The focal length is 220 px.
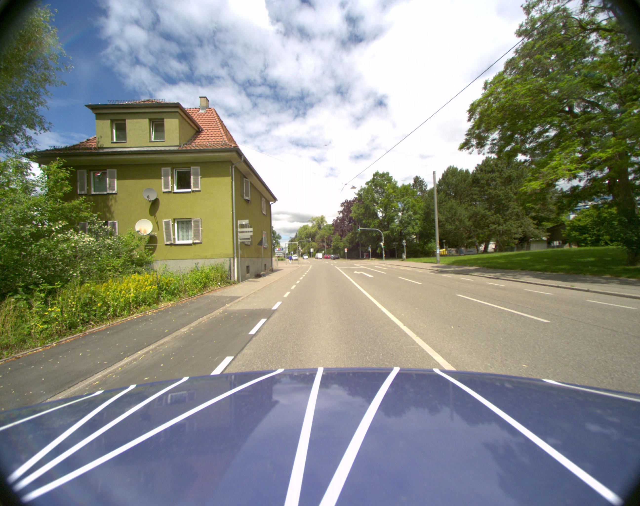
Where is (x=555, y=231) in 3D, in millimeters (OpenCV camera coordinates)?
(44534, -4516, 42751)

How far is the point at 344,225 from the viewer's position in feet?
231

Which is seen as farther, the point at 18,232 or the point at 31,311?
the point at 18,232

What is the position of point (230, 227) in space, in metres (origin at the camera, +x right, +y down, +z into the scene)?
(-4.77, -1.47, 11.78)

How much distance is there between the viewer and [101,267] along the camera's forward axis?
746 cm

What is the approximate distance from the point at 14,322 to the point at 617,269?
20918 millimetres

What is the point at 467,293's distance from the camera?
27.9 ft

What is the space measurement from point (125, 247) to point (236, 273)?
483cm

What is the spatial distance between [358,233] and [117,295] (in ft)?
158

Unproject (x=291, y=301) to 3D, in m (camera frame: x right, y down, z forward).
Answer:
(-1.08, 1.65, 8.16)

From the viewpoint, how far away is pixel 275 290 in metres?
10.7

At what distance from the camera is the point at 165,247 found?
1178 centimetres

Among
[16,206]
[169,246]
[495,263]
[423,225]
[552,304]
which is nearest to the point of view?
[16,206]

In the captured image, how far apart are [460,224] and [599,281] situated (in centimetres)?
2906

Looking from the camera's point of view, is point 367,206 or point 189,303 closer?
point 189,303

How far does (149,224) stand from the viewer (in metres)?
11.6

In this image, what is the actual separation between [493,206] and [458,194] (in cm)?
614

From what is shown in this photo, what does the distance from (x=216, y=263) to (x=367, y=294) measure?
797cm

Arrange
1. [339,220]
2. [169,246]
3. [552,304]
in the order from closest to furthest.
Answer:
[552,304], [169,246], [339,220]

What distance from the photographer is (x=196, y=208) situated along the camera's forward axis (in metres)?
11.8

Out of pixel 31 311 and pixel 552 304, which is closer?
pixel 31 311

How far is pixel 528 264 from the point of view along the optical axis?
52.9 ft

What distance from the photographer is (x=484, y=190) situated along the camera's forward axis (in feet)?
131
